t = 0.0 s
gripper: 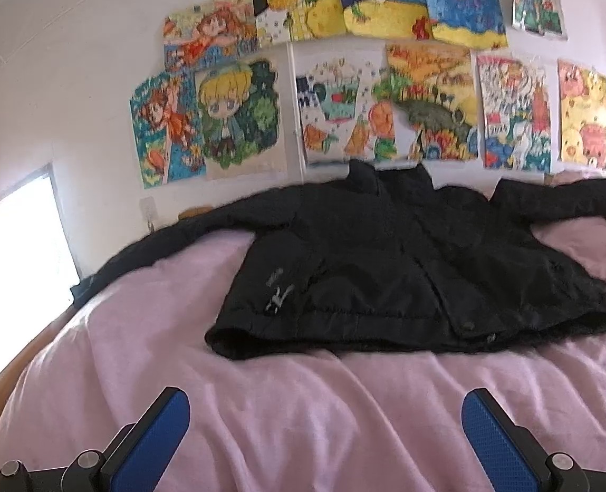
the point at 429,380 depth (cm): 21
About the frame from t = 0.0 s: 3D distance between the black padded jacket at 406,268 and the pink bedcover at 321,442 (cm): 23
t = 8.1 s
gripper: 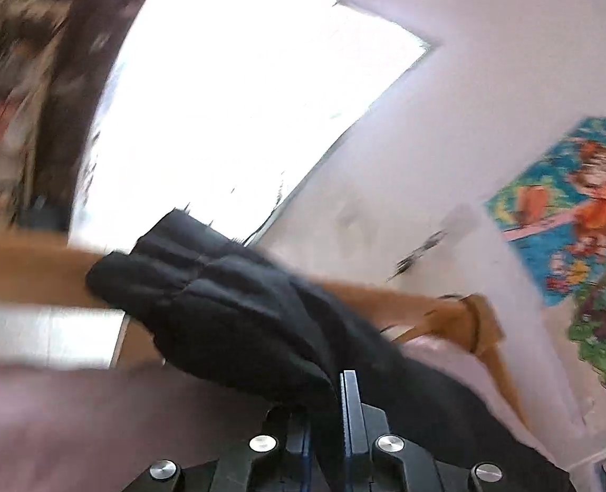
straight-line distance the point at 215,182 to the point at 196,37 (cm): 60
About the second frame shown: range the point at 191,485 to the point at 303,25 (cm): 121
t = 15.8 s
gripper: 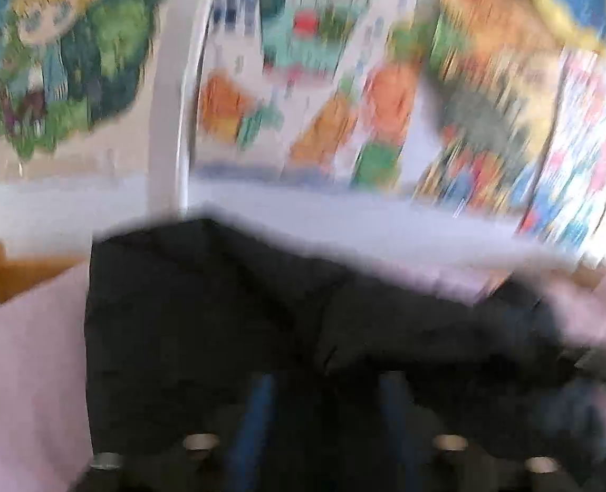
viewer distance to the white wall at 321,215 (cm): 43
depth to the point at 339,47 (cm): 33
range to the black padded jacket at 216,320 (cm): 21
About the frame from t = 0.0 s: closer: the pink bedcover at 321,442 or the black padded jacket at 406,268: pink bedcover
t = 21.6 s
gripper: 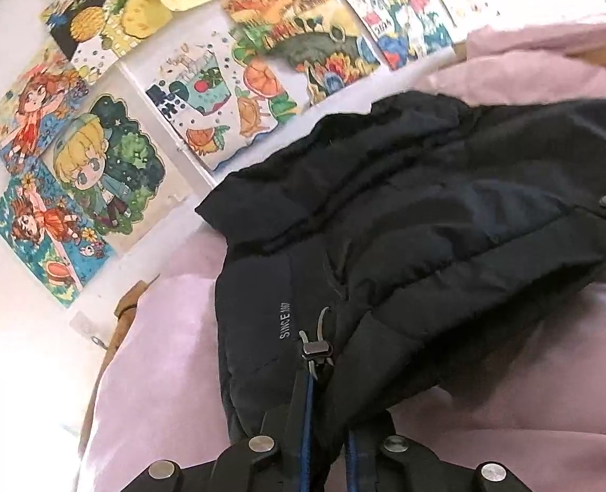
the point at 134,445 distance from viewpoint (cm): 16
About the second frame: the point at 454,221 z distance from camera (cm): 66
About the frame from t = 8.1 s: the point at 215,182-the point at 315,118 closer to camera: point at 315,118
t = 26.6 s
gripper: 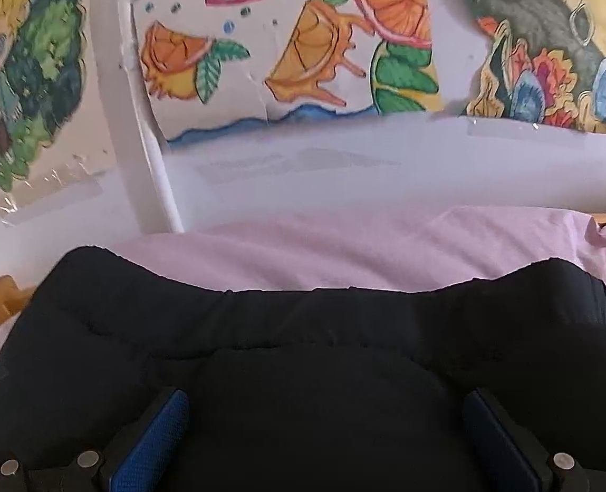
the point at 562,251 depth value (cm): 22
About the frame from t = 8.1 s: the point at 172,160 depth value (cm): 123
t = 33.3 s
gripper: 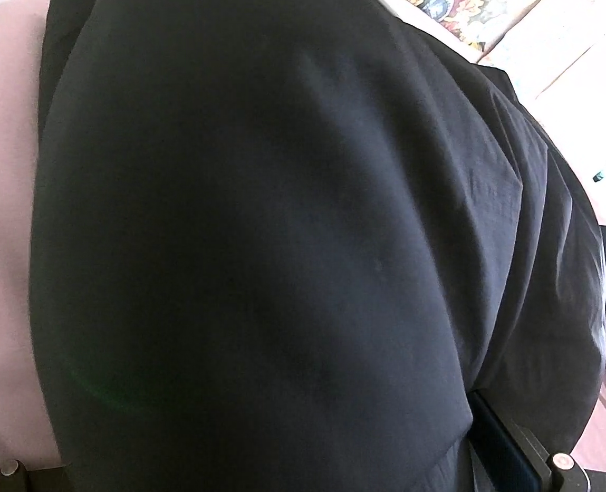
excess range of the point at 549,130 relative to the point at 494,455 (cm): 49
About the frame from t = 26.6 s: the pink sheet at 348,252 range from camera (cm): 23
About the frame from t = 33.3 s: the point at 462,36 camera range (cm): 44
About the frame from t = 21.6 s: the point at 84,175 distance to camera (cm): 65
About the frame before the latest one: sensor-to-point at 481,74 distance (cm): 25
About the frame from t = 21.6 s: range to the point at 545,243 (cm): 10
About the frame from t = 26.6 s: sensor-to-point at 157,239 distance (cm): 26
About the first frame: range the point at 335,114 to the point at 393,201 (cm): 33
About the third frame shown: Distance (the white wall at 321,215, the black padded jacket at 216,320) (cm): 25
